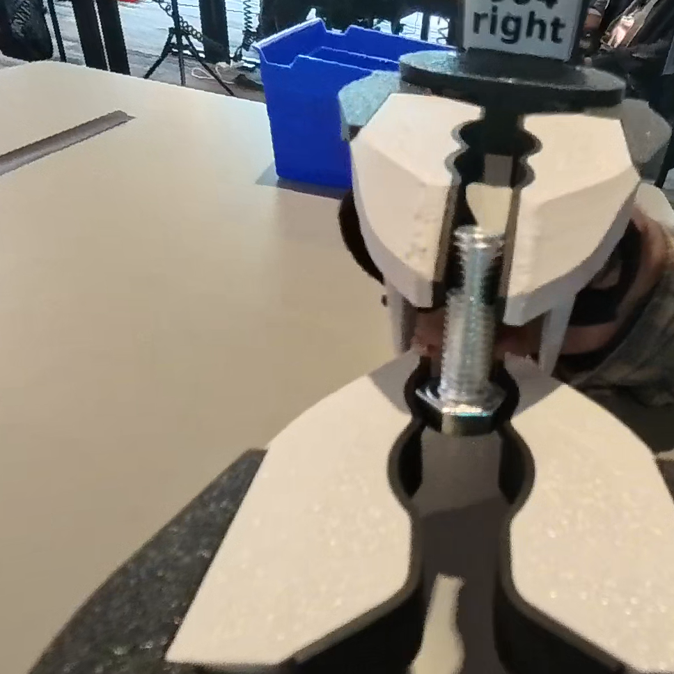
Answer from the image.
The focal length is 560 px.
Q1. Distance, the surface at (283, 232) to the surface at (323, 235)?
(A) 5 cm (B) 10 cm (C) 3 cm (D) 17 cm
A1. C

Q2. distance from camera to the surface at (661, 519)?
(A) 7 cm (B) 12 cm (C) 4 cm
A2. A

Q3. what depth is the surface at (283, 232) at
(A) 81 cm (B) 27 cm (C) 46 cm
A3. C

Q4. Need depth of the surface at (223, 592) from the camera.
(A) 45 cm (B) 13 cm (C) 7 cm (D) 24 cm
A4. C

Q5. Which is farther out, the surface at (2, 322) or the surface at (283, 496)?
(A) the surface at (2, 322) (B) the surface at (283, 496)
A5. A

Q6. Which is the more distant of the surface at (537, 556) and the surface at (323, 235)?
(A) the surface at (537, 556) (B) the surface at (323, 235)
A6. B

Q7. What is the direct line distance between the surface at (661, 519) and the surface at (223, 592)?
(A) 4 cm (B) 6 cm
A7. B

